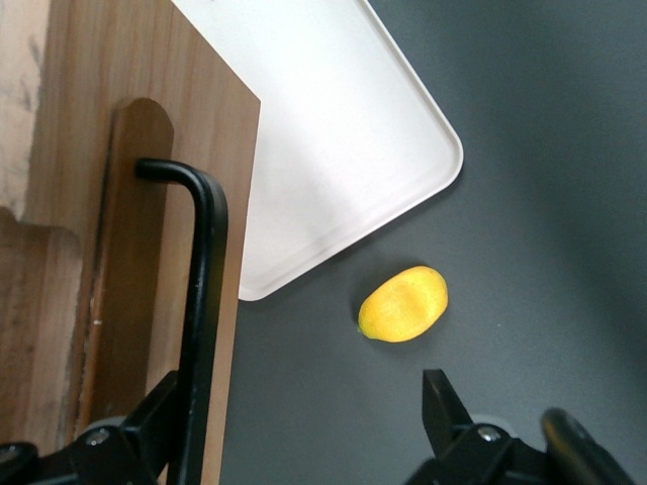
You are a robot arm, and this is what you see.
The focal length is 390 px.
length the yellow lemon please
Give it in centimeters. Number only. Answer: 8.3
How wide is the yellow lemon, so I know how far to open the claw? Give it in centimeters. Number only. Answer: 5.3
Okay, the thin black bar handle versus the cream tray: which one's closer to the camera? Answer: thin black bar handle
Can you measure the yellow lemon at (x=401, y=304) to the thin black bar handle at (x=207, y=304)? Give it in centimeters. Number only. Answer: 23.2
